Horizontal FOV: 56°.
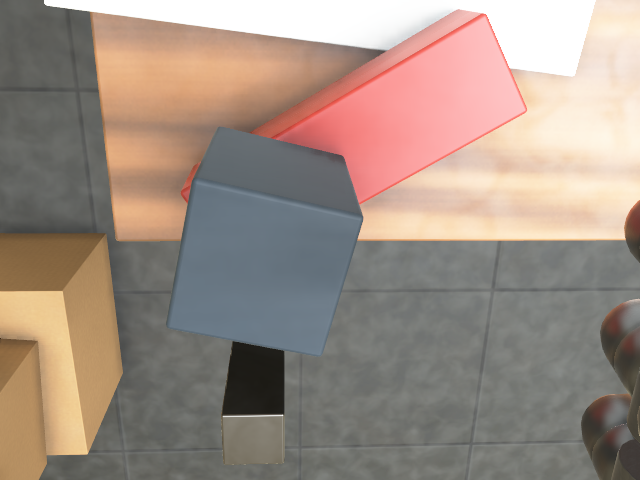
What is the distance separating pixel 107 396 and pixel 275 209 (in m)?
1.094

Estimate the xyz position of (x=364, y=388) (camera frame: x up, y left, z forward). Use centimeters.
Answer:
(-32.9, -9.9, 133.7)

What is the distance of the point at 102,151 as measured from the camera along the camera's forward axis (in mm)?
1111

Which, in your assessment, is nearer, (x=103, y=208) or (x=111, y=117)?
(x=111, y=117)

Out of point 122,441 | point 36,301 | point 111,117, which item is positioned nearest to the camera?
point 111,117

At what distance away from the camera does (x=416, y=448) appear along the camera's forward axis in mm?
1407

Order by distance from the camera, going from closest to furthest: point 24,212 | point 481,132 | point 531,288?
point 481,132
point 24,212
point 531,288

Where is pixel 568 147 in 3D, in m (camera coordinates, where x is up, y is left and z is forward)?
(0.051, -0.138, 0.334)

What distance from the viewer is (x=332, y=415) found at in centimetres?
135.9

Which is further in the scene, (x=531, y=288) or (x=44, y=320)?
(x=531, y=288)

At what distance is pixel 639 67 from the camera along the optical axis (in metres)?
0.320

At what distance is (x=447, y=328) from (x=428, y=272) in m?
0.142

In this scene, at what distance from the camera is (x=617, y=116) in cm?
32.9

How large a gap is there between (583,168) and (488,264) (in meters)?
0.926

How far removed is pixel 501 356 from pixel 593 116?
1.077 metres

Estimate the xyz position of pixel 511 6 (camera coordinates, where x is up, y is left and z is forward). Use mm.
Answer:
(117, -96, 302)

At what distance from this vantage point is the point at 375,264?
122.6 centimetres

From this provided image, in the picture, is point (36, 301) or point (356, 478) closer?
point (36, 301)

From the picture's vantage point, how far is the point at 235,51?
12.04 inches

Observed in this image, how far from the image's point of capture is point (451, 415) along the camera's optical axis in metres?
1.377

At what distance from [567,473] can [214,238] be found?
4.968ft

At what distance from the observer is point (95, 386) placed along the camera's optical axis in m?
1.100

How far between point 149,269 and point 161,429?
1.289 feet
